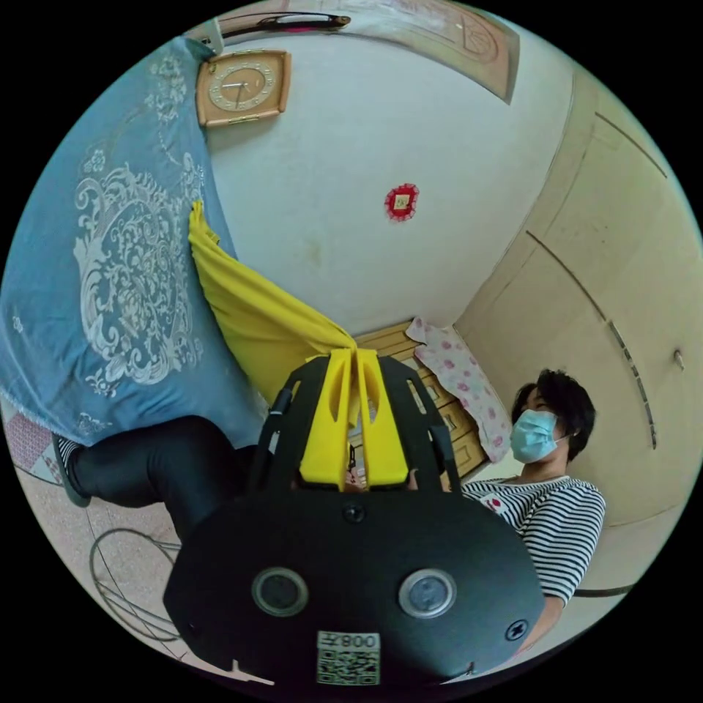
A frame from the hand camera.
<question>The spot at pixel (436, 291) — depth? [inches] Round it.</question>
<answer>109 inches</answer>
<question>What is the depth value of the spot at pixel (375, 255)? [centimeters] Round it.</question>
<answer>193 centimeters</answer>
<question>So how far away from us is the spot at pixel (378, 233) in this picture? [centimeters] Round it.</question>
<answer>171 centimeters</answer>
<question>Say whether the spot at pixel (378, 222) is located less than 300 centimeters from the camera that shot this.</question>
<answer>yes</answer>
